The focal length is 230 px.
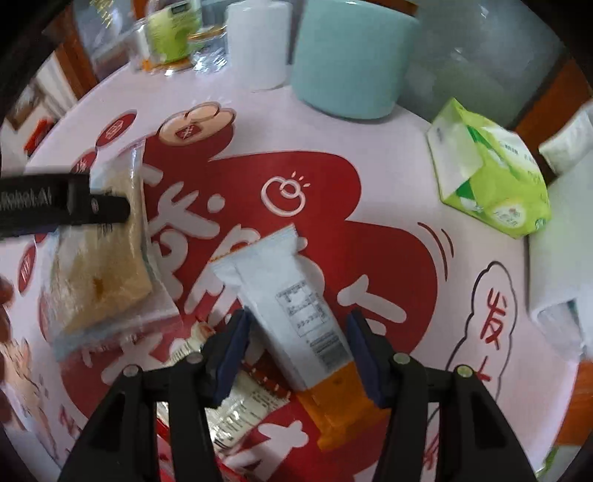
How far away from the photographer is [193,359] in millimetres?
74

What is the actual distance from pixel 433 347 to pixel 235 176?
18.5cm

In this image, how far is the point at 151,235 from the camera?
13.5cm

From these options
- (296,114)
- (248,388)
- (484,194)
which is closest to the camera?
(248,388)

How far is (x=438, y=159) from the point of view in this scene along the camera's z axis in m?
0.17

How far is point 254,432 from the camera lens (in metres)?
0.10

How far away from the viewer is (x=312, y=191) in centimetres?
15.5

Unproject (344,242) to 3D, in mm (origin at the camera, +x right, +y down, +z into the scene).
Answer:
(30, -8, 144)

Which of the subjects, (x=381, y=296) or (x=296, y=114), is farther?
(x=296, y=114)

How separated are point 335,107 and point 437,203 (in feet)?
0.41

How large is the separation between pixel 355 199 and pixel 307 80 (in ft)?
0.41

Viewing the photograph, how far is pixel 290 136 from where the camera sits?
0.17 meters

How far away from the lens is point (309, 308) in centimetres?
11.5

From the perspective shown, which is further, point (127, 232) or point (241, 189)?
point (241, 189)

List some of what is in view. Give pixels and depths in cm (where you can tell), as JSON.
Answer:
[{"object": "green tissue pack", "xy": [493, 174]}, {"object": "barcode", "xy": [330, 349], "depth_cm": 10.8}, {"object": "pale teal cylindrical canister", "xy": [352, 59]}]

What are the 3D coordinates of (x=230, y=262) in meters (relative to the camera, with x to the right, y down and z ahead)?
(-0.037, 0.004, 0.122)

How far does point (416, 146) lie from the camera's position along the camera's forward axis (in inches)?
7.26

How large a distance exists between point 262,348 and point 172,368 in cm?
6.1
